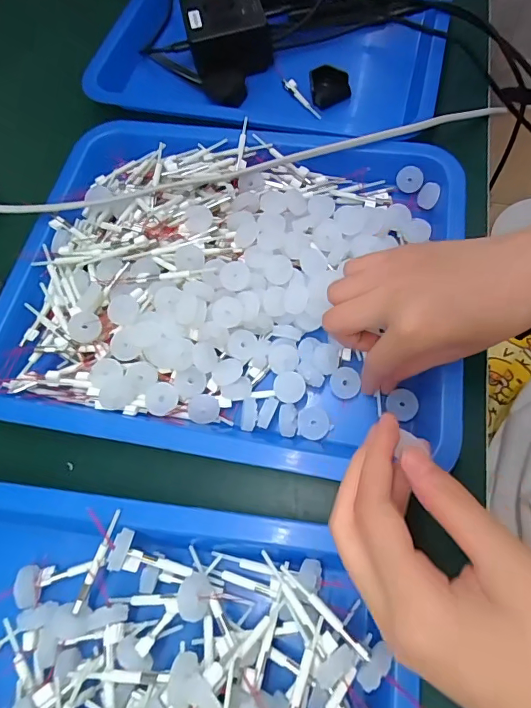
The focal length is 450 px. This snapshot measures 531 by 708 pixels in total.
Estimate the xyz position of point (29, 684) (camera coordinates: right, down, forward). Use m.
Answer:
(-0.124, 0.172, 0.278)

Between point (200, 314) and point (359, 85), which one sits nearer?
point (200, 314)

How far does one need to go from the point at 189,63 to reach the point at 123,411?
34.3 cm

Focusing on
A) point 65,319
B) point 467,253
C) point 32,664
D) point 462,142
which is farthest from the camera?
point 462,142

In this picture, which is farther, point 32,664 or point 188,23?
point 188,23

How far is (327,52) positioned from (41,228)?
339 mm

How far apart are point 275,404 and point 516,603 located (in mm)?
170

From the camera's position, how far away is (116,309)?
314 millimetres

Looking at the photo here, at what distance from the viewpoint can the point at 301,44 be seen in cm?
41.8

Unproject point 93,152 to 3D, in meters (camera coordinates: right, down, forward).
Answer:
(-0.148, -0.176, 0.375)

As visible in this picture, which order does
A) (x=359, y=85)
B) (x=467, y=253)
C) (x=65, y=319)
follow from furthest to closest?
(x=359, y=85) → (x=65, y=319) → (x=467, y=253)

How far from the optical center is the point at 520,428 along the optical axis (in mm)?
449

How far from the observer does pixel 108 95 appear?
0.388m

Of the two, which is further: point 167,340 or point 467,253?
point 167,340

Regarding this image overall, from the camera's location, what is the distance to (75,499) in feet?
0.950

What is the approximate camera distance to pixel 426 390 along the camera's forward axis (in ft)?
0.984

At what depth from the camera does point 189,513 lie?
0.916 feet

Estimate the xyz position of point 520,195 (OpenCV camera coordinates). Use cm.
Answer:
(72.4, -45.0, 115.9)

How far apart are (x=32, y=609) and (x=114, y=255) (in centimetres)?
22.2

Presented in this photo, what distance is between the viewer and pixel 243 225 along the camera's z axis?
320mm

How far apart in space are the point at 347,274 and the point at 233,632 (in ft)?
0.693

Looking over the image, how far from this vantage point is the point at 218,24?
0.374 meters

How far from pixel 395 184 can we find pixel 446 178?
4.3 centimetres
